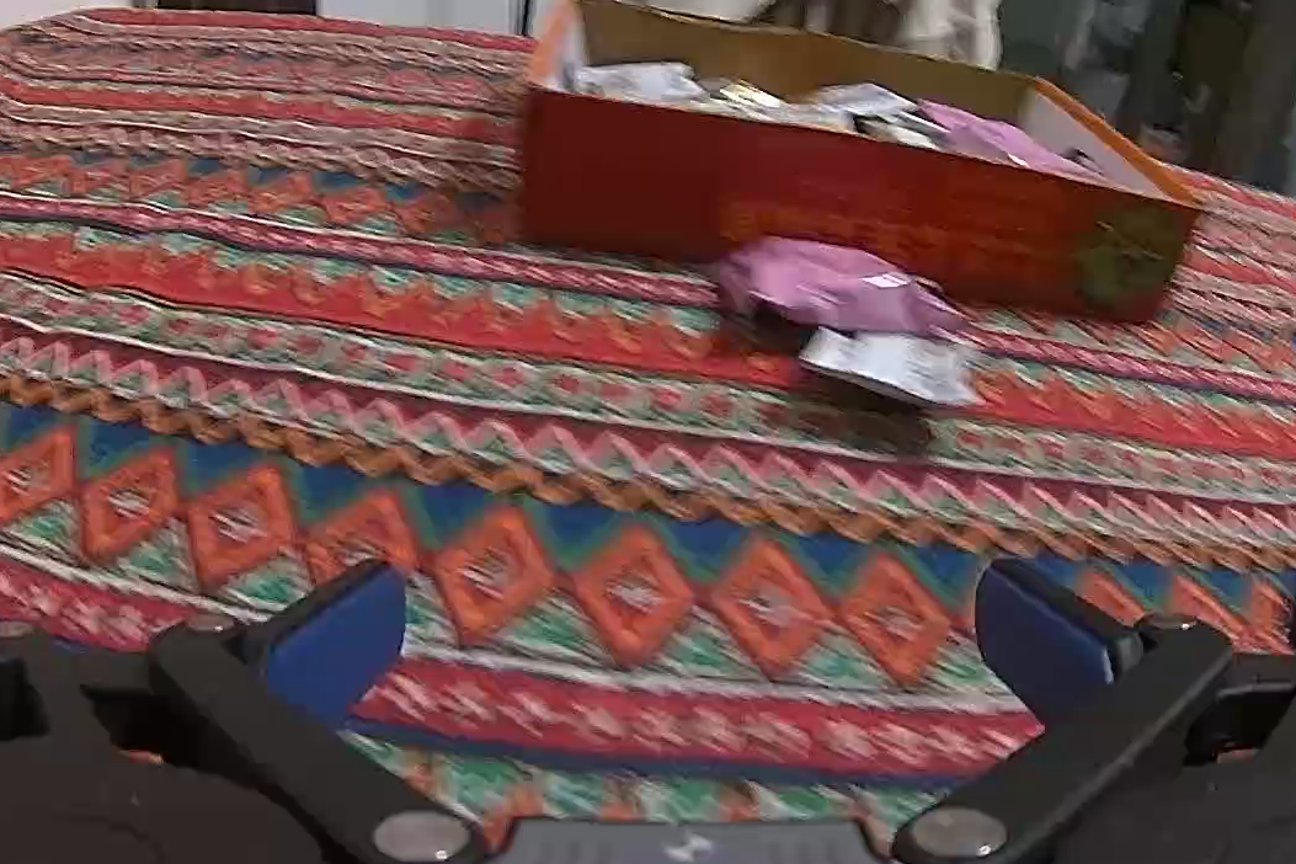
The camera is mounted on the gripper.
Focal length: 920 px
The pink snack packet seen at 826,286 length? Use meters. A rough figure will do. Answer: 0.09 meters.
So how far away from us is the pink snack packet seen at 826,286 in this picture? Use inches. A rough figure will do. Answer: 13 inches.
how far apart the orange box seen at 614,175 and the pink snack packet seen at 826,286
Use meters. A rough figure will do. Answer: 0.10 meters.
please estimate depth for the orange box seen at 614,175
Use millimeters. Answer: 371 millimeters.
